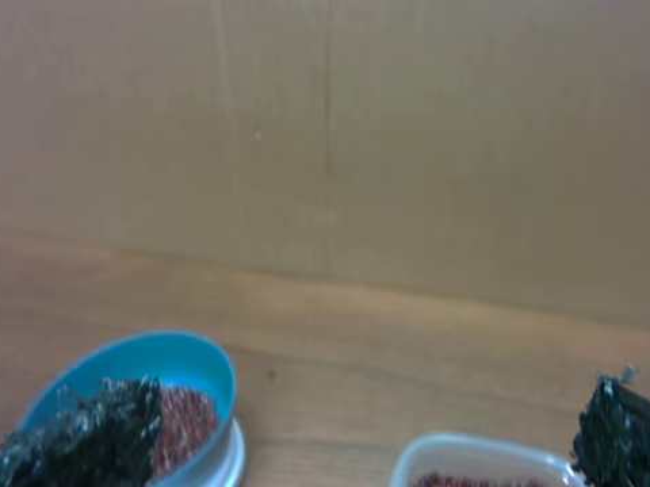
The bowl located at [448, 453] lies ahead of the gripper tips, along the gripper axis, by 19.8 centimetres.
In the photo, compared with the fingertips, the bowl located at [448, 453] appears lower.
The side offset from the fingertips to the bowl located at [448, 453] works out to 6.1 centimetres to the right.
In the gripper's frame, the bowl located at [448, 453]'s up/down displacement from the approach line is 25.5 centimetres down.
